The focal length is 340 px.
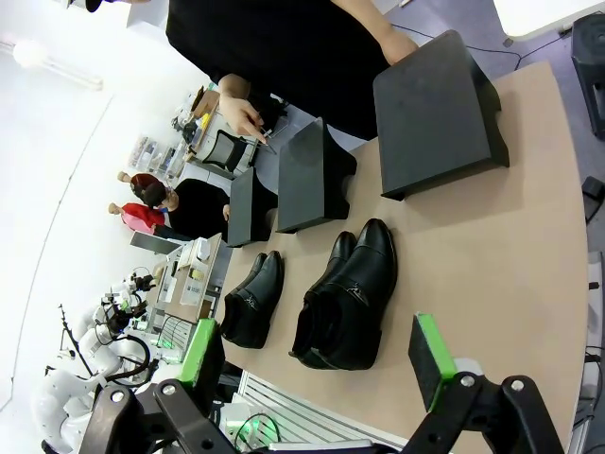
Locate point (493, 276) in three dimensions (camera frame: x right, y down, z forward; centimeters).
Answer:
(25.5, 5.7, 40.7)

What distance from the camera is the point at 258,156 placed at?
5472 millimetres

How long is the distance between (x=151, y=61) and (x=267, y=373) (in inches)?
219.02

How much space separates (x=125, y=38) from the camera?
4.13 metres

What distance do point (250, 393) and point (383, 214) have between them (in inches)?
32.56

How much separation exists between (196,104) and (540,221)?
549.7 cm

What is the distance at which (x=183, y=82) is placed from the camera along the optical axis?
17.107ft

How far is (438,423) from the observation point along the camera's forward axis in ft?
0.26

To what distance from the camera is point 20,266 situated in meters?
3.77

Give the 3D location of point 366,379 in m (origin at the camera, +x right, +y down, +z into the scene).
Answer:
(0.104, 0.244, 0.530)

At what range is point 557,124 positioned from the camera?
0.38 metres

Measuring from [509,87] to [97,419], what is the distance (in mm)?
642

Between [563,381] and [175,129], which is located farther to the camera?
[175,129]

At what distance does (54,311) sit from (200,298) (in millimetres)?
3649

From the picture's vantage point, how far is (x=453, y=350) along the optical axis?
0.42m

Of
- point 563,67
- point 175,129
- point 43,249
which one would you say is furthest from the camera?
point 175,129

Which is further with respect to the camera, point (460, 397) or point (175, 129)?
point (175, 129)

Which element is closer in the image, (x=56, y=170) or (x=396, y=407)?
(x=396, y=407)

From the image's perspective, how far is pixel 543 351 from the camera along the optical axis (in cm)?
31.1

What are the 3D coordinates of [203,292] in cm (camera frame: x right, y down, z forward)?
(-64.1, 37.4, 209.1)

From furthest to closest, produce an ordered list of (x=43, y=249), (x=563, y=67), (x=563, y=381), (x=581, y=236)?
(x=43, y=249)
(x=563, y=67)
(x=581, y=236)
(x=563, y=381)

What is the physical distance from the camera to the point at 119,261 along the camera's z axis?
16.217 ft

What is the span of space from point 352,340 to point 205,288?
1.74 metres
